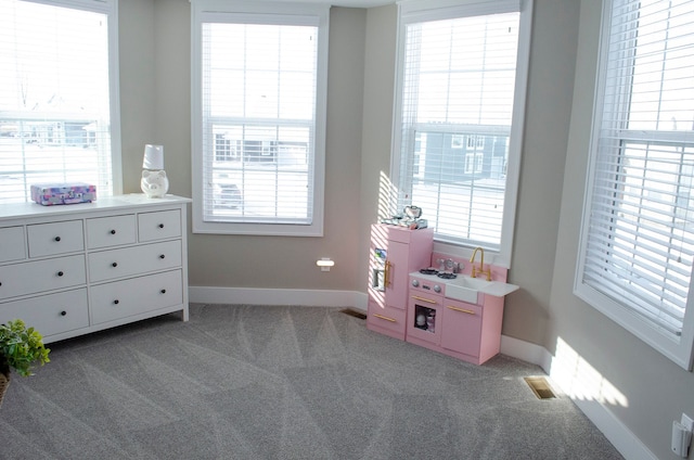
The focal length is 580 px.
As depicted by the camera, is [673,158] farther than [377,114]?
No

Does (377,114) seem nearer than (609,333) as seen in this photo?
No

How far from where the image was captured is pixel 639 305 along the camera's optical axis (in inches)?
111

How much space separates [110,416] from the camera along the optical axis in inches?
121

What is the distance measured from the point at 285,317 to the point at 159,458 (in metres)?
2.03

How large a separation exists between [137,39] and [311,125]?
1517mm

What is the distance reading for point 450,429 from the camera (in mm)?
3043

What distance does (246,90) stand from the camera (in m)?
4.70

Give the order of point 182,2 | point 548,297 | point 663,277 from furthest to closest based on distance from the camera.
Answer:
point 182,2 → point 548,297 → point 663,277

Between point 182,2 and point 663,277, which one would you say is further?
point 182,2

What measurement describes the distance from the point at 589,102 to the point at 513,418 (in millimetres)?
1851

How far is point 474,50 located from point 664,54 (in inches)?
57.8

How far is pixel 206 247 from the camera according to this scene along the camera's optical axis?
4934mm

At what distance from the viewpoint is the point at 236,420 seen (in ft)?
10.0

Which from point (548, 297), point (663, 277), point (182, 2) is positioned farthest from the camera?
point (182, 2)

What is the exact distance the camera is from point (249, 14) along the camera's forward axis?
458 cm

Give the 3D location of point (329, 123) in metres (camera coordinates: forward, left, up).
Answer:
(4.78, 0.15, 0.88)

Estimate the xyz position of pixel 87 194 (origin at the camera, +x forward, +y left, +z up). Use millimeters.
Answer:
(4066, 1824, 248)

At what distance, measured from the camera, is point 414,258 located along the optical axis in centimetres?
424

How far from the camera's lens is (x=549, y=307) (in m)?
3.85

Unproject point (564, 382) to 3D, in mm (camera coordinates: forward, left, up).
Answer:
(3557, -1336, -936)

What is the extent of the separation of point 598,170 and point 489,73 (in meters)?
1.11

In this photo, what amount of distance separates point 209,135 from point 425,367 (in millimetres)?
2543
